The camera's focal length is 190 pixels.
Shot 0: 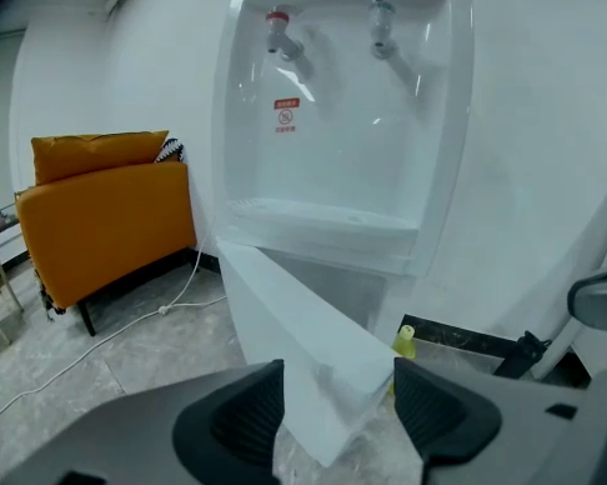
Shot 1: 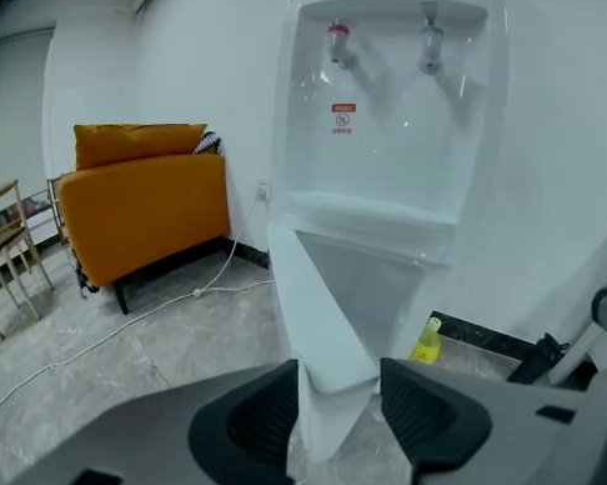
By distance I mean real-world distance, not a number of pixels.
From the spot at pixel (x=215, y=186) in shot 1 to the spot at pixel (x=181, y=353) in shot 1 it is 70.4 centimetres.
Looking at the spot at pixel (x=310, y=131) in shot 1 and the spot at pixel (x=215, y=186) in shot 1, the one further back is the spot at pixel (x=215, y=186) in shot 1.
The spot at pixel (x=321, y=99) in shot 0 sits 19.3 centimetres from the camera.
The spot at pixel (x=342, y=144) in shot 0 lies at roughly 20.1 centimetres from the camera.
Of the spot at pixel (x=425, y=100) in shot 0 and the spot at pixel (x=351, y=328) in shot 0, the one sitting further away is the spot at pixel (x=425, y=100) in shot 0.
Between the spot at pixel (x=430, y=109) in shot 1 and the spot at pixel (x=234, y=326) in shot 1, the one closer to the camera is the spot at pixel (x=430, y=109) in shot 1.
